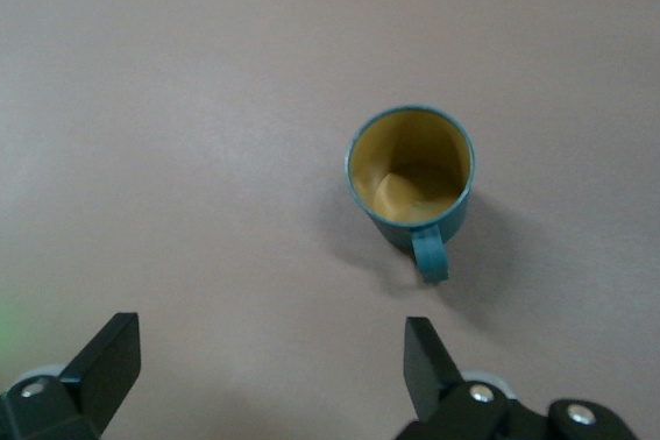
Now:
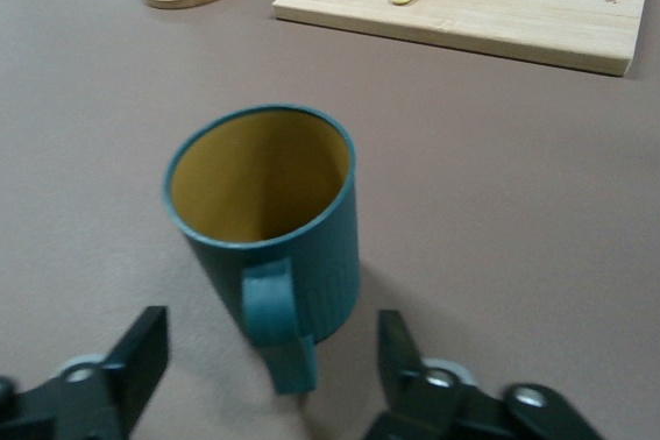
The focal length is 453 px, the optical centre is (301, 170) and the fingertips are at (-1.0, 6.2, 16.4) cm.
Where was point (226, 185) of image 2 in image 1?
[371, 153]
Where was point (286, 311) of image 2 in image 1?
[441, 255]
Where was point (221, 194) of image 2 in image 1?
[368, 160]
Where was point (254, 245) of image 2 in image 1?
[419, 224]
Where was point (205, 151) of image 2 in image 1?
[363, 141]
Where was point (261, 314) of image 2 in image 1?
[426, 258]
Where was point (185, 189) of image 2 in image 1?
[350, 167]
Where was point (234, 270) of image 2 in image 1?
[402, 231]
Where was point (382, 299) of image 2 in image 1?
[481, 210]
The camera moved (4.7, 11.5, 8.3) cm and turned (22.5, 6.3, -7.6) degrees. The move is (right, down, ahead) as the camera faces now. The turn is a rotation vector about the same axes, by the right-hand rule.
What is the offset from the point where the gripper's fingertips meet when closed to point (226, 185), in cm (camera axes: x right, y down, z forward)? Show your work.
Same point in image 1: (371, 153)
Lens distortion: small
Corrected for the turn = (371, 153) rotated by (-22.5, -6.3, 7.6) degrees = (313, 344)
Parallax in y = 344 − 185 = 159 px
Pixels from centre = 344 − 170 = 174 px
Depth = (focal length × move down − pixels from centre × move ahead) / parallax = (453 × 11.5 − 174 × 8.3) / 159 = (5209.5 − 1444.2) / 159 = 3765.3 / 159 = 23.7 cm
Right of the camera = (x − centre x) × depth / focal length = (226 − 301) × 23.7 / 453 = -3.9 cm
Down from the camera = (y − centre y) × depth / focal length = (185 − 170) × 23.7 / 453 = 0.8 cm
Offset = (right, down, depth) − fingertips = (-3.9, 0.8, 23.7) − (-1.0, 6.2, 16.4) = (-2.9, -5.4, 7.3) cm
Between the fingers? no
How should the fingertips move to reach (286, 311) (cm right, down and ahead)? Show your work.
Same point in image 1: (441, 255)
Lens distortion: small
Corrected for the turn = (441, 255) rotated by (-22.5, -6.3, 7.6) degrees = (380, 478)
Parallax in y = 478 − 311 = 167 px
Pixels from centre = 478 − 170 = 308 px
Depth = (focal length × move down − pixels from centre × move ahead) / parallax = (453 × 11.5 − 308 × 8.3) / 167 = (5209.5 − 2556.4) / 167 = 2653.1 / 167 = 15.9 cm
Right of the camera = (x − centre x) × depth / focal length = (286 − 301) × 15.9 / 453 = -0.5 cm
Down from the camera = (y − centre y) × depth / focal length = (311 − 170) × 15.9 / 453 = 4.9 cm
Offset = (right, down, depth) − fingertips = (-0.5, 4.9, 15.9) − (-1.0, 6.2, 16.4) = (0.5, -1.3, -0.5) cm
Between the fingers? maybe
